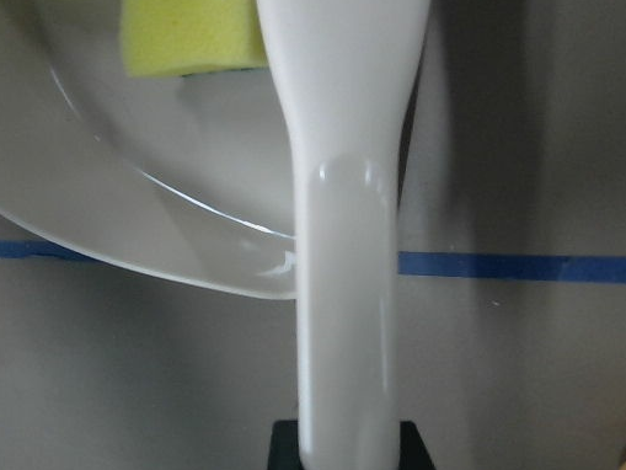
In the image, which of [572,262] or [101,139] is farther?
[101,139]

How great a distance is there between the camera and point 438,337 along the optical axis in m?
0.23

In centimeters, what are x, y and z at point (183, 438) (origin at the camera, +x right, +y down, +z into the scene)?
(-6.8, 10.7, 29.5)

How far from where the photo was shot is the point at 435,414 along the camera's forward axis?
0.794ft

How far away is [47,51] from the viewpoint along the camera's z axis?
0.740 ft

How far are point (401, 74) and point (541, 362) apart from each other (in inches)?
5.59

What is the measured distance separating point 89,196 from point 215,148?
49 millimetres

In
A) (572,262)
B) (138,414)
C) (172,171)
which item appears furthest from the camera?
(138,414)

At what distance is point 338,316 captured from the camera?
0.13 metres

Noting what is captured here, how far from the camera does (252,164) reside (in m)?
0.22

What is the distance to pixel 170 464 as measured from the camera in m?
0.31

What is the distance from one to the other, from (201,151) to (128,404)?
0.15 meters

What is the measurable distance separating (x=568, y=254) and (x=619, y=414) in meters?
0.07

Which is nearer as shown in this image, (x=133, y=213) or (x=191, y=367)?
(x=133, y=213)

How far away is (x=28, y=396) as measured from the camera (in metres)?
0.32

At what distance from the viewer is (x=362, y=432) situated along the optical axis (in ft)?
0.42

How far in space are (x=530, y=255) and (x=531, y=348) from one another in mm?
39

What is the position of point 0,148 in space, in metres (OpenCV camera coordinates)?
(-0.108, -0.030, 0.196)

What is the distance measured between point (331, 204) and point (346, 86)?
26 millimetres

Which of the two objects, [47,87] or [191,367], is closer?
[47,87]

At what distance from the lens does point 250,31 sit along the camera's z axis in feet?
0.51

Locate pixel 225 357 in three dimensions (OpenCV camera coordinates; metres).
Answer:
(-0.041, 0.057, 0.265)

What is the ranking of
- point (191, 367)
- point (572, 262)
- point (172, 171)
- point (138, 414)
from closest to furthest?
1. point (572, 262)
2. point (172, 171)
3. point (191, 367)
4. point (138, 414)
